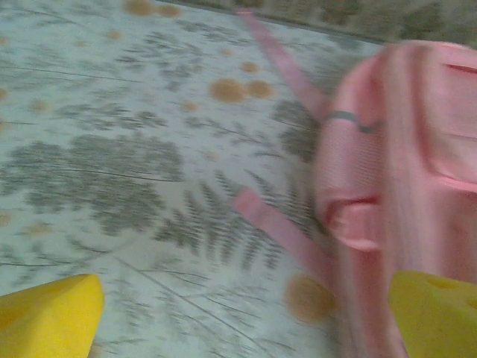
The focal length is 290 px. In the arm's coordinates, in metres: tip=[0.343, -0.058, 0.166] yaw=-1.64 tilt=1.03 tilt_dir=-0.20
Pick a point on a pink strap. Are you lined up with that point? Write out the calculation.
Pink strap: pixel (262, 215)
Spot straight below the gripper: (205, 328)
Error right in the picture ≈ 0.047 m
Error up in the picture ≈ 0.094 m
Picture right, in the arm's axes = (cos(yaw), sin(yaw)) = (cos(-1.64), sin(-1.64)) = (-0.069, -0.998)
Picture up, in the arm's axes = (-sin(yaw), cos(yaw)) = (0.998, -0.069)
Move = error right * picture right + error up * picture up = 0.047 * (-0.069, -0.998) + 0.094 * (0.998, -0.069) = (0.091, -0.053) m
Goal = tip + move = (0.343, -0.058) + (0.091, -0.053) = (0.434, -0.111) m
Length of the move = sqrt(0.091^2 + (-0.053)^2) = 0.105 m
Lined up (within 0.02 m)? 0.105 >= 0.02, so no
